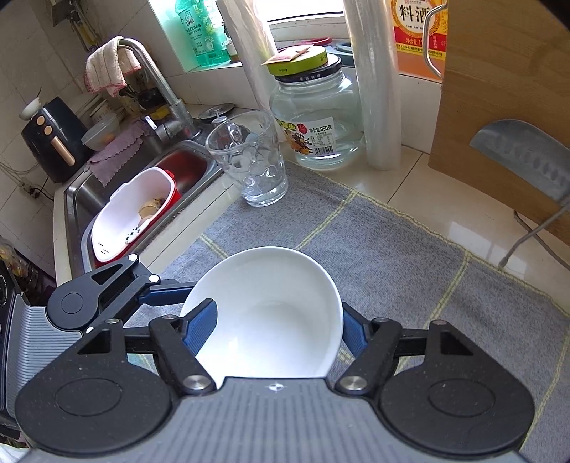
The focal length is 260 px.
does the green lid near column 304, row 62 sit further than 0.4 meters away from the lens no
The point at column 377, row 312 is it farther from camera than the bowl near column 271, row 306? yes
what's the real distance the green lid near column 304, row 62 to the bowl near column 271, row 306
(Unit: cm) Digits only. 24.8
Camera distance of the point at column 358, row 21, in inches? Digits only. 6.9
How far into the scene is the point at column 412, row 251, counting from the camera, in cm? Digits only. 23.0
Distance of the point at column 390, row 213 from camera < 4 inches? no
